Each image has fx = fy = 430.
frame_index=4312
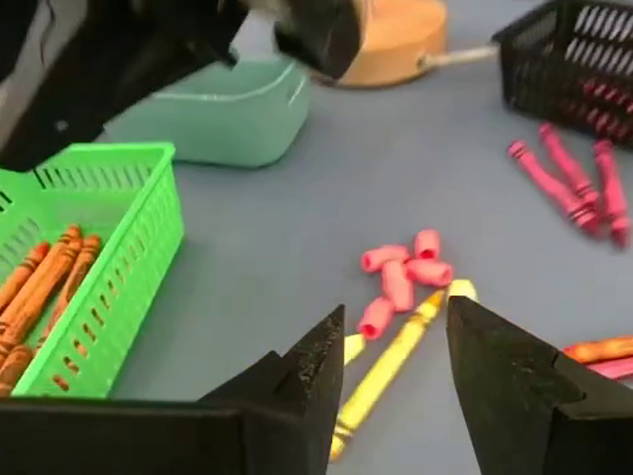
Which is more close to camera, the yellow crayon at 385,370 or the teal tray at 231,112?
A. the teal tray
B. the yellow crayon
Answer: B. the yellow crayon
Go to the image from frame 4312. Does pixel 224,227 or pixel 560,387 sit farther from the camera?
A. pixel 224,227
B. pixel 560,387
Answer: A. pixel 224,227
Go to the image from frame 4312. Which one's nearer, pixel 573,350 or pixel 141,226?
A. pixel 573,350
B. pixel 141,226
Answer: A. pixel 573,350
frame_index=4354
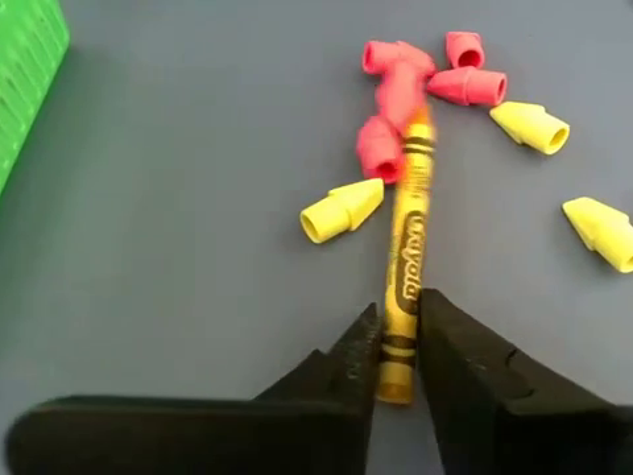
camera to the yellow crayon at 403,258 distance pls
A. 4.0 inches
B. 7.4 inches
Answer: A. 4.0 inches
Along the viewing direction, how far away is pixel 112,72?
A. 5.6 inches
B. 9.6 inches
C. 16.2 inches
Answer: A. 5.6 inches
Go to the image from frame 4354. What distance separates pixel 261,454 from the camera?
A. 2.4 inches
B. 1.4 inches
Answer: B. 1.4 inches
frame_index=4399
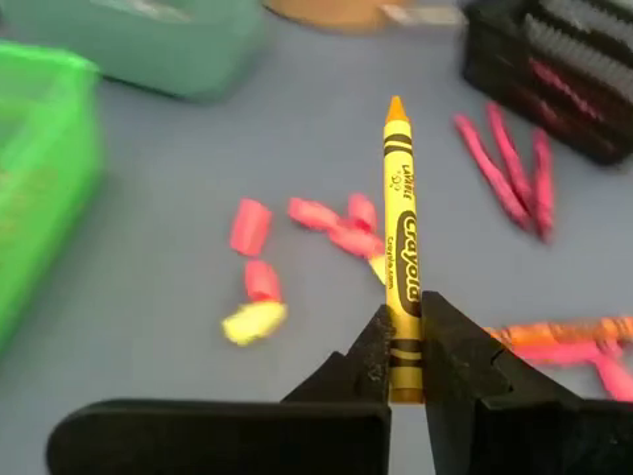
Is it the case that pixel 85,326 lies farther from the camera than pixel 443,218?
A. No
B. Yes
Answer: A. No
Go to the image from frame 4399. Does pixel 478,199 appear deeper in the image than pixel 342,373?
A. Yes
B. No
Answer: A. Yes
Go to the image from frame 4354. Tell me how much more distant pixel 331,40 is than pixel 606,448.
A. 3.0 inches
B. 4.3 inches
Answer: B. 4.3 inches
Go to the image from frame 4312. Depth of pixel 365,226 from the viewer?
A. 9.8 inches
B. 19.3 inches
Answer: A. 9.8 inches
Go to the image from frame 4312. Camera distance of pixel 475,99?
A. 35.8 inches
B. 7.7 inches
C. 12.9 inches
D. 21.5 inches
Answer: C. 12.9 inches
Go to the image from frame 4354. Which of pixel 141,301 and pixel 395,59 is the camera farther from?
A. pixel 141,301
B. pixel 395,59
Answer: B. pixel 395,59
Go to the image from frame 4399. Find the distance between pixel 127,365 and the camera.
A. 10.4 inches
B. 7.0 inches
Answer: B. 7.0 inches
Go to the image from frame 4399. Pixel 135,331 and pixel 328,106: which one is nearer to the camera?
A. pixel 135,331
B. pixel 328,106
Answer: A. pixel 135,331
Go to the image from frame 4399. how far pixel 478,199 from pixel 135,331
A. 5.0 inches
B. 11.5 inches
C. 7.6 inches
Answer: C. 7.6 inches
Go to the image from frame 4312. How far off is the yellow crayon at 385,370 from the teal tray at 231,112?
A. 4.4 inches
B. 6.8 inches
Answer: B. 6.8 inches
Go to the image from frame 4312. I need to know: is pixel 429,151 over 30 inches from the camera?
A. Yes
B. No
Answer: B. No
